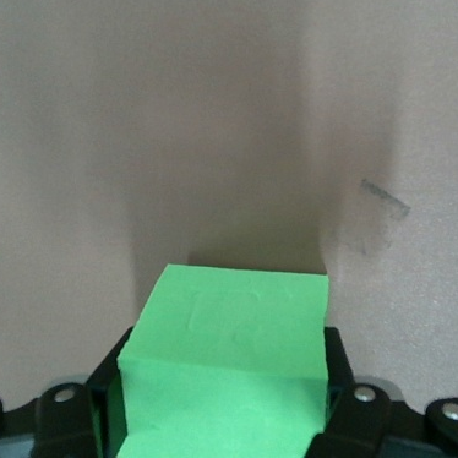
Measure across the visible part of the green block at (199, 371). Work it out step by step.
True size ≈ 5.3 cm
Opposite edges: (121, 371), (326, 373)
Apparent size = √((326 - 121)² + (373 - 371)²) = 205 px
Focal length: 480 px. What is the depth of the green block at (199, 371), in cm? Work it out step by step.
Depth = focal length × true size / apparent size = 480 × 5.3 / 205 = 12.4 cm
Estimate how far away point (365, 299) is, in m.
0.18
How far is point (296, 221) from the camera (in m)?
0.17
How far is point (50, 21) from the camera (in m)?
0.17
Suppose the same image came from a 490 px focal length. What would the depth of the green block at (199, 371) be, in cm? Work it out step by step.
Depth = focal length × true size / apparent size = 490 × 5.3 / 205 = 12.7 cm
